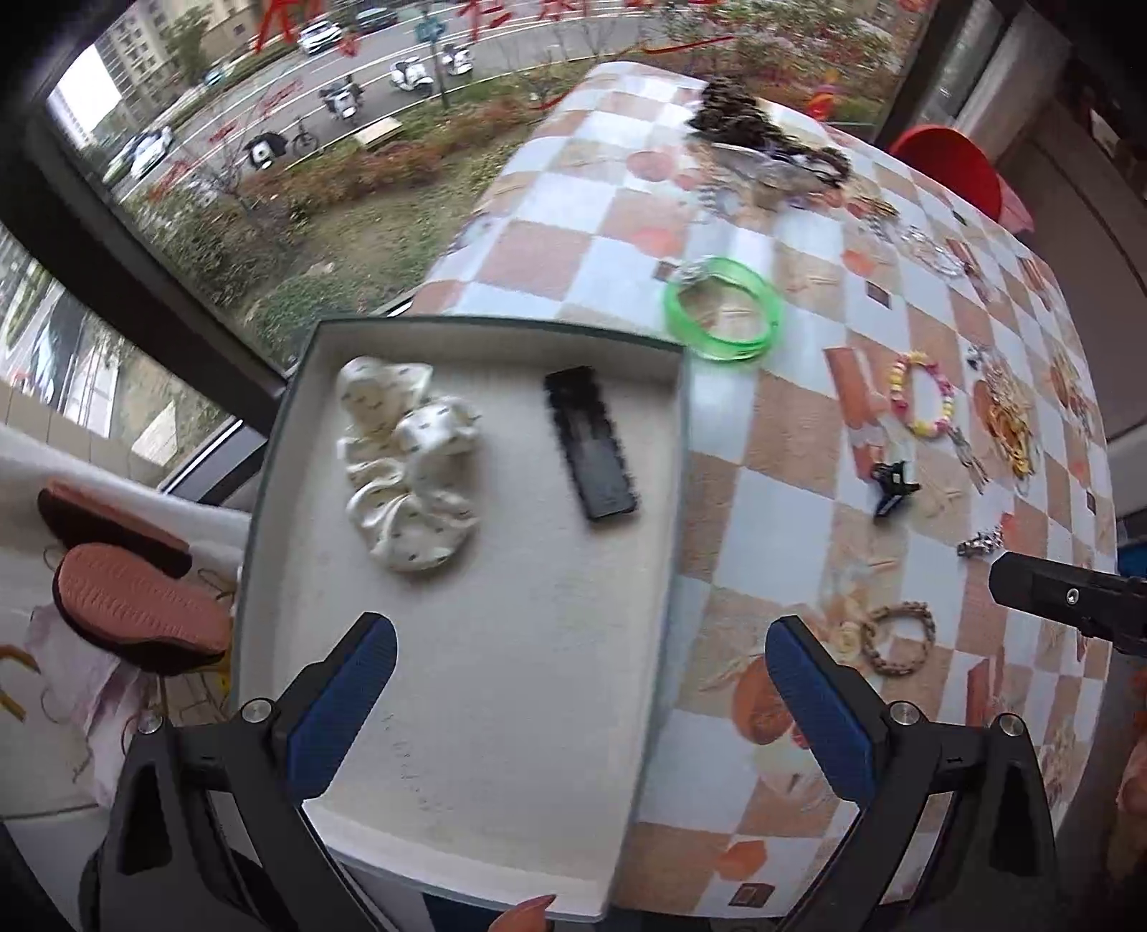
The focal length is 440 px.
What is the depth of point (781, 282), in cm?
26.9
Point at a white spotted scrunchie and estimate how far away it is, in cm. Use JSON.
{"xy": [406, 467], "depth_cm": 19.4}
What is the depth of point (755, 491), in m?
0.231
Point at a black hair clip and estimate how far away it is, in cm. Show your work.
Pixel: (591, 446)
Edges: (563, 453), (616, 435)
Size in the image = sqrt((616 - 563)^2 + (453 - 435)^2) = 56 px
Actual size: about 2.9 cm
Depth = focal length * actual size / size in the image = 440 * 2.9 / 56 = 22.8 cm
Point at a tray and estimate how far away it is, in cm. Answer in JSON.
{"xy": [458, 717], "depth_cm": 19.6}
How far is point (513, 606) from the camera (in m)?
0.209
